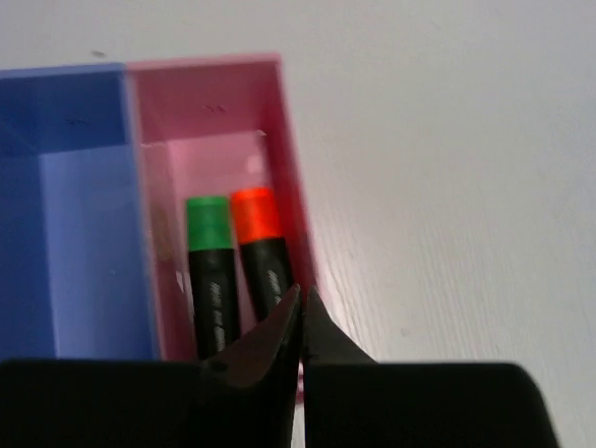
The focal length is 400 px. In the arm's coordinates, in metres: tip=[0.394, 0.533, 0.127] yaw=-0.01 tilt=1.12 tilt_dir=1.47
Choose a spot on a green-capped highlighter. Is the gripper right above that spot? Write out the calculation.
Green-capped highlighter: pixel (212, 265)
Going straight down, the gripper lands at: (281, 312)
Error right in the image: about -0.040 m
Error up in the image: about 0.023 m
Image right, in the arm's axes = (cos(yaw), sin(yaw)) = (cos(-0.01), sin(-0.01)) = (1.000, -0.010)
Image up, in the arm's axes = (-sin(yaw), cos(yaw)) = (0.010, 1.000)
Move = error right * image right + error up * image up = -0.040 * (1.000, -0.010) + 0.023 * (0.010, 1.000) = (-0.040, 0.023) m
Target = tip + move = (0.394, 0.533) + (-0.040, 0.023) = (0.354, 0.556) m
Length of the move = sqrt((-0.040)^2 + 0.023^2) = 0.046 m
Lined up (within 0.02 m)? 0.046 >= 0.02, so no
